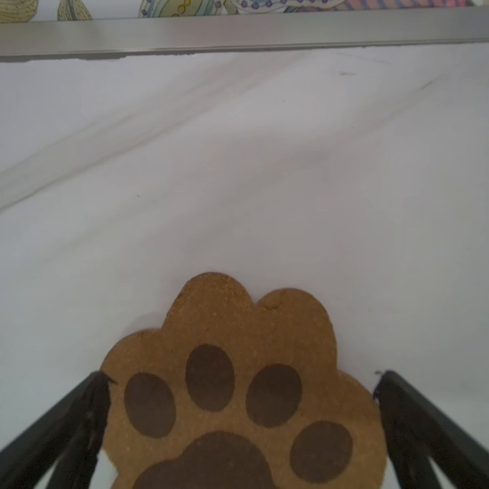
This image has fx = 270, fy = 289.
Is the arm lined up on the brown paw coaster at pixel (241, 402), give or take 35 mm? yes
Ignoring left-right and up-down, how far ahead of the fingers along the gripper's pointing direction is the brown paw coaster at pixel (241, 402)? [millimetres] 8
